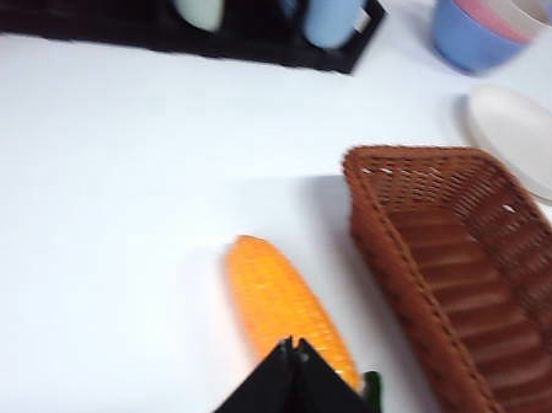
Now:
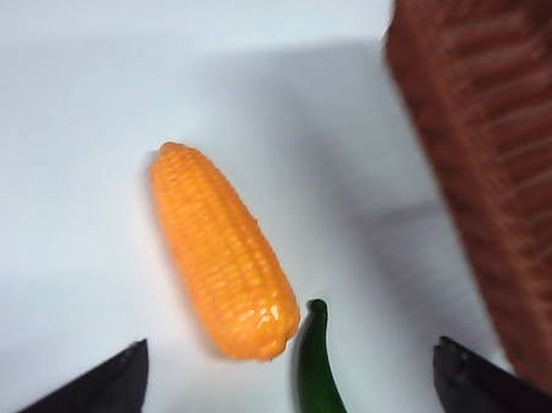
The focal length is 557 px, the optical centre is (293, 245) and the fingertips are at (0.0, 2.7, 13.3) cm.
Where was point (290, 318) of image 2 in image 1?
[352, 381]
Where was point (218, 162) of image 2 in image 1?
[278, 252]
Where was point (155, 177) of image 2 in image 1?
[230, 262]
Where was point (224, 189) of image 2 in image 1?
[290, 271]
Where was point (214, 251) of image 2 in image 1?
[283, 322]
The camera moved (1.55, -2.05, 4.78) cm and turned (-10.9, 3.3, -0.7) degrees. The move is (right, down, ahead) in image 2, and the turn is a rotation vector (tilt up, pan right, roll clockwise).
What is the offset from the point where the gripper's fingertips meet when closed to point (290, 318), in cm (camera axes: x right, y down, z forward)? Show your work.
Same point in image 1: (352, 381)
Lens distortion: small
With the camera's turn undone = (352, 381) rotated by (10.9, -3.3, 0.7) degrees = (317, 273)
Shift in y = 273 − 318 = -45 px
Pixels from centre = 273 − 245 = 28 px
Depth = (focal length × move down − pixels from centre × move ahead) ÷ shift = (557 × (-2.05) − 28 × 4.78) ÷ (-45) = (-1141.85 − 133.84) ÷ (-45) = -1275.69 ÷ (-45) = 28.3 cm
Right of the camera = (x − centre x) × depth ÷ focal length = (290 − 293) × 28.3 ÷ 557 = -0.2 cm
Down from the camera = (y − centre y) × depth ÷ focal length = (318 − 245) × 28.3 ÷ 557 = 3.7 cm
From the fingertips = (right, down, depth) − fingertips = (-0.2, 3.7, 28.3) − (0.0, 2.7, 13.3) = (-0.2, 1.0, 15.0) cm
Between the fingers? no
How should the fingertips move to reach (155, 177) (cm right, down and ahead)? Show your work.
Same point in image 1: (230, 262)
Lens distortion: small
With the camera's turn undone = (230, 262) rotated by (10.9, -3.3, 0.7) degrees = (197, 154)
Shift in x = 197 − 155 = 42 px
Pixels from centre = 197 − 293 = -96 px
Depth = (focal length × move right − pixels from centre × move ahead) ÷ shift = (557 × 1.55 − (-96) × 4.78) ÷ 42 = (863.35 − (-458.88)) ÷ 42 = 1322.23 ÷ 42 = 31.5 cm
Right of the camera = (x − centre x) × depth ÷ focal length = (155 − 293) × 31.5 ÷ 557 = -7.8 cm
Down from the camera = (y − centre y) × depth ÷ focal length = (177 − 245) × 31.5 ÷ 557 = -3.8 cm
From the fingertips = (right, down, depth) − fingertips = (-7.8, -3.8, 31.5) − (0.0, 2.7, 13.3) = (-7.8, -6.5, 18.2) cm
Between the fingers? no
